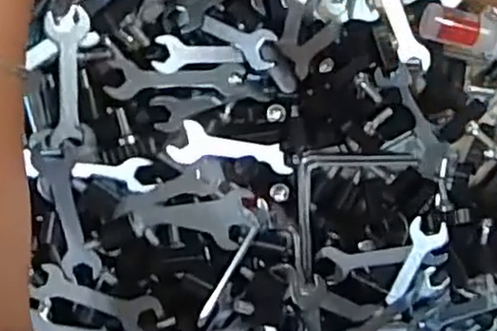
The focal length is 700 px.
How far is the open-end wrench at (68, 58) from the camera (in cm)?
46.5
